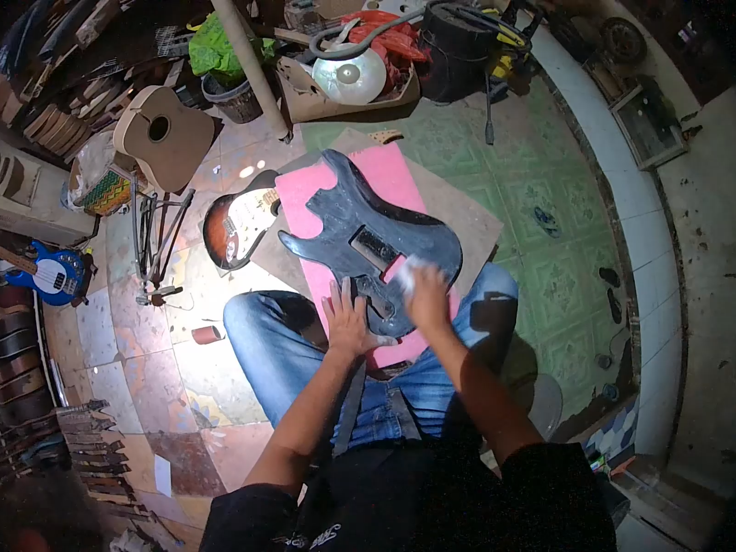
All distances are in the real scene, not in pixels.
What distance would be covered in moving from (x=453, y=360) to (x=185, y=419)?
1185 millimetres

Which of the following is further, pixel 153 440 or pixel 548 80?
pixel 548 80

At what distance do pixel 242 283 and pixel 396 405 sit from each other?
0.83m

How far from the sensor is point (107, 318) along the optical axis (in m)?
0.95

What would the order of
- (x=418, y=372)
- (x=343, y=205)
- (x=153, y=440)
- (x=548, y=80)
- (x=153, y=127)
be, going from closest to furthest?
(x=418, y=372) → (x=343, y=205) → (x=153, y=127) → (x=153, y=440) → (x=548, y=80)

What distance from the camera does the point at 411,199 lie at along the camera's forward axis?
0.68 meters

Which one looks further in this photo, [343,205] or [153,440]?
[153,440]

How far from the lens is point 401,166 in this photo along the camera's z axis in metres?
0.69

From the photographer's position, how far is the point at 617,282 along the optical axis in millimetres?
1108

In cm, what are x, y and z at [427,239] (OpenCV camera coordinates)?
(13.5, -8.3, 62.9)

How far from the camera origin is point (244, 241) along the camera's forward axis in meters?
1.00

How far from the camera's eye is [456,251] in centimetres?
63.6

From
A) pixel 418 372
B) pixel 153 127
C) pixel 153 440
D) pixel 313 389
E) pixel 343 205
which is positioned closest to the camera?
pixel 313 389

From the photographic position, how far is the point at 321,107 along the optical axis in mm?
968

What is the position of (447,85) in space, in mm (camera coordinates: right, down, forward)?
(378, -881, 1047)

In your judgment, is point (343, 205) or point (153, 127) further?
point (153, 127)

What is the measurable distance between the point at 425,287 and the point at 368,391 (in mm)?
232

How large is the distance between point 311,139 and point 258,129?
10.46 inches

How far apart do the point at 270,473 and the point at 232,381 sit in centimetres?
83.8

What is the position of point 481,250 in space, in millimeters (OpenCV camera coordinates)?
(291, -67, 684)

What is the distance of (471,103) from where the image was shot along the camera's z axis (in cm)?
115.9

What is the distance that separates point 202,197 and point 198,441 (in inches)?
43.22

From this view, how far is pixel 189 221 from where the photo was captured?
104.9 centimetres
